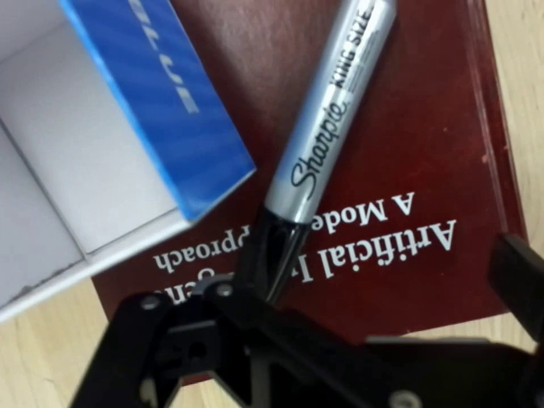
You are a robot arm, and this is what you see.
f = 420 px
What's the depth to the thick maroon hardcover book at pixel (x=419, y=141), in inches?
6.6 in, roughly.

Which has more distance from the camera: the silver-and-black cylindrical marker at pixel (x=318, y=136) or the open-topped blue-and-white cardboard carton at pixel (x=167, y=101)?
The silver-and-black cylindrical marker is the more distant one.

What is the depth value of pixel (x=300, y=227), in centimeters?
Roughly 16.3 cm.

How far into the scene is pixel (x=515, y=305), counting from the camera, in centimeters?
I'd estimate 13.7 cm.

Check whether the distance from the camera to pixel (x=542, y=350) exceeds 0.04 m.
yes

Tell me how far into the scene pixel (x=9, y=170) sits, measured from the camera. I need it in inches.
The camera is 7.1 in from pixel (x=9, y=170).

